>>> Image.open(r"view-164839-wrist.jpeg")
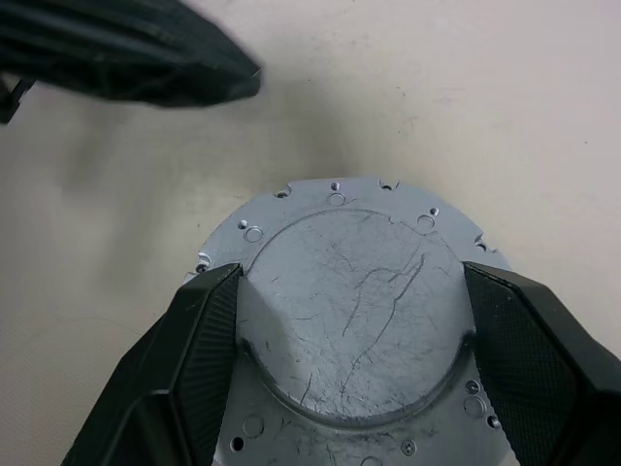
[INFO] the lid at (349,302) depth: 0.093 m
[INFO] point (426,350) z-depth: 0.087 m
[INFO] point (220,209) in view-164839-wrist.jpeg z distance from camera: 0.151 m
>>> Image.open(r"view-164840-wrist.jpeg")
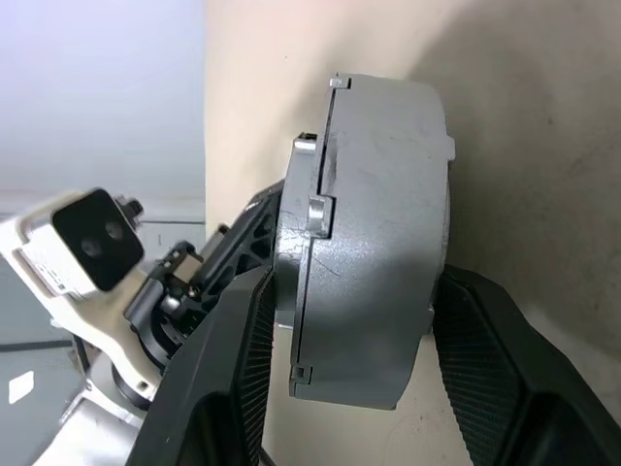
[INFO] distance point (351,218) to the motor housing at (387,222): 0.007 m
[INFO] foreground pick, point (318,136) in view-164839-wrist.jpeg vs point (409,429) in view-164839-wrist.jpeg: point (409,429) in view-164839-wrist.jpeg
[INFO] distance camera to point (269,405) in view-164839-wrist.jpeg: 0.083 m
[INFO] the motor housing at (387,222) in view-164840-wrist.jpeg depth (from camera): 0.078 m
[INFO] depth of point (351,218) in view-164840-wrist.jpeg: 0.079 m
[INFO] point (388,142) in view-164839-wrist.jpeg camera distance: 0.163 m
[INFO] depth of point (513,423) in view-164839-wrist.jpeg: 0.071 m
